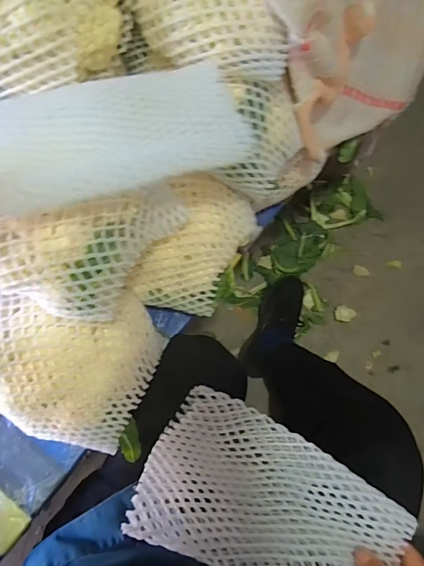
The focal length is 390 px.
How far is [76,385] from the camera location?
409mm

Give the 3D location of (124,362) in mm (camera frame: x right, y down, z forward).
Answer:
(-101, 91, 436)

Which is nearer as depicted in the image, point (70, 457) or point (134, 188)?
point (134, 188)

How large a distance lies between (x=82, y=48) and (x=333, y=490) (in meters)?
0.549

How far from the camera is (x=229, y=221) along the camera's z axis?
0.484 m

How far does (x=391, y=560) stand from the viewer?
0.437 m

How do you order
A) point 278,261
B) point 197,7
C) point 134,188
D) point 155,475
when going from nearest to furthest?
point 134,188, point 197,7, point 155,475, point 278,261

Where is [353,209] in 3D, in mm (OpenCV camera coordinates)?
(404, -208, 1180)

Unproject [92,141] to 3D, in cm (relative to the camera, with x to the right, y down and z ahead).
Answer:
(-10.8, -12.6, 35.0)

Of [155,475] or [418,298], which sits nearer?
[155,475]

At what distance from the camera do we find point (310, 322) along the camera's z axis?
1017 mm

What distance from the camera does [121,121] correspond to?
1.187ft

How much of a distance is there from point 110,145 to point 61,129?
0.155ft

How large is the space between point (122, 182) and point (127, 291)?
7.48 inches

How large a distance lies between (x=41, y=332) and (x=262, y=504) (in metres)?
0.330

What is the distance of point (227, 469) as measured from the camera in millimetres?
466

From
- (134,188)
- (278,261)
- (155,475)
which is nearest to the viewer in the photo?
(134,188)

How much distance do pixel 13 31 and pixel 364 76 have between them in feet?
1.596

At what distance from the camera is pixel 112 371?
1.390ft

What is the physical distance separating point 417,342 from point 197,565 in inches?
32.94

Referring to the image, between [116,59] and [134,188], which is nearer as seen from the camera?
[134,188]

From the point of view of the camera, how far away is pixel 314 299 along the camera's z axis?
1.045 meters

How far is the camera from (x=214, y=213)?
0.473 metres
